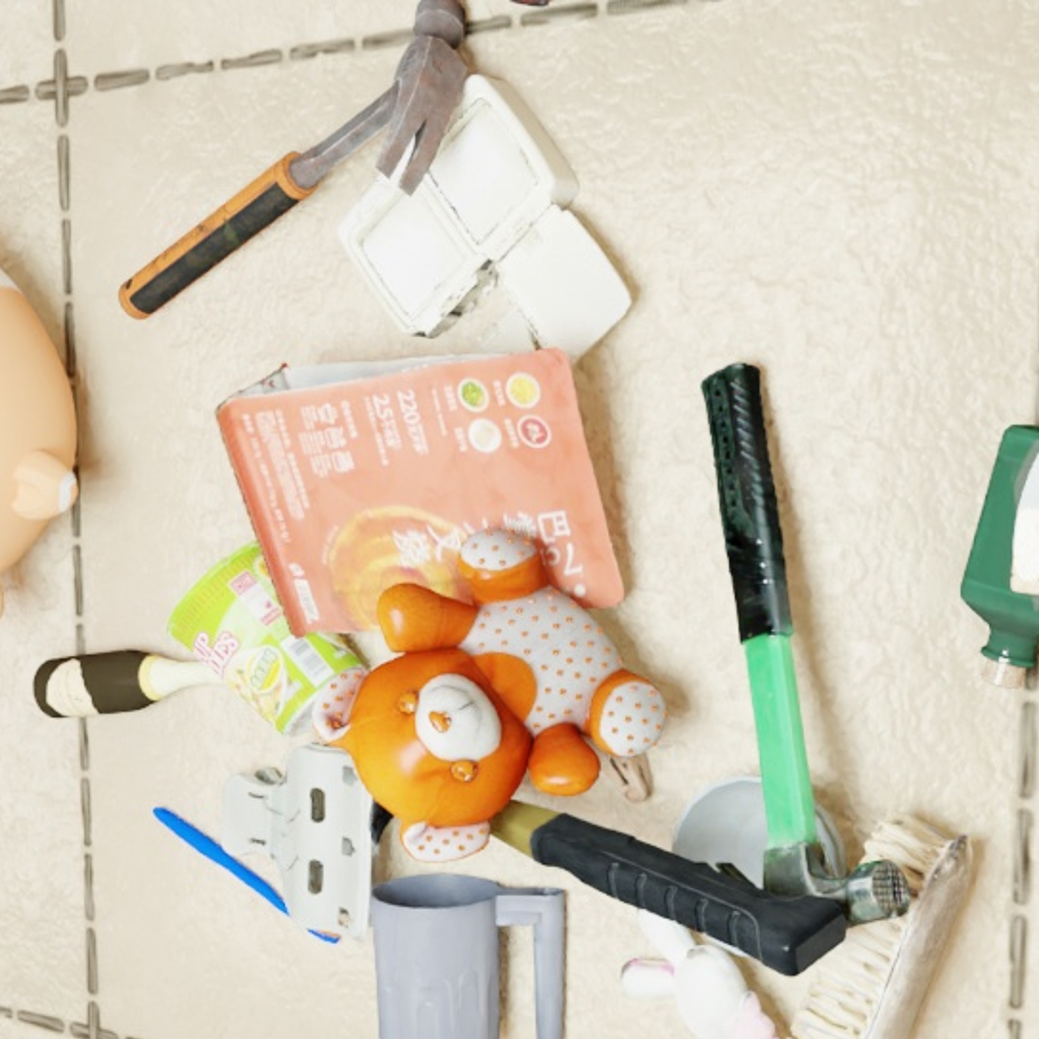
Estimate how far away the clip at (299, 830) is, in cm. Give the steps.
Opposite edges: (305, 743), (305, 929)
True span ≈ 12.6 cm
Span in the image = 929 − 743 = 186 px
Focal length ≈ 1760 px
Distance from the camera = focal length × true span ÷ span in the image = 1760 × 12.6 ÷ 186 = 119.2 cm
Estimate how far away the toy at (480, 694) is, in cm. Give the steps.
Opposite edges: (468, 534), (640, 798)
True span ≈ 17.7 cm
Span in the image = √((640 − 468)² + (798 − 534)²) = 315 px
Distance from the camera = focal length × true span ÷ span in the image = 1760 × 17.7 ÷ 315 = 98.9 cm
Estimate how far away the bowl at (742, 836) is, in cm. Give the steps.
Opposite edges: (691, 804), (844, 861)
True span ≈ 9.4 cm
Span in the image = √((844 − 691)² + (861 − 804)²) = 163 px
Distance from the camera = focal length × true span ÷ span in the image = 1760 × 9.4 ÷ 163 = 101.5 cm
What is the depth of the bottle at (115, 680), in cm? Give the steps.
Opposite edges: (34, 697), (218, 676)
True span ≈ 13.3 cm
Span in the image = √((218 − 34)² + (697 − 676)²) = 185 px
Distance from the camera = focal length × true span ÷ span in the image = 1760 × 13.3 ÷ 185 = 126.5 cm
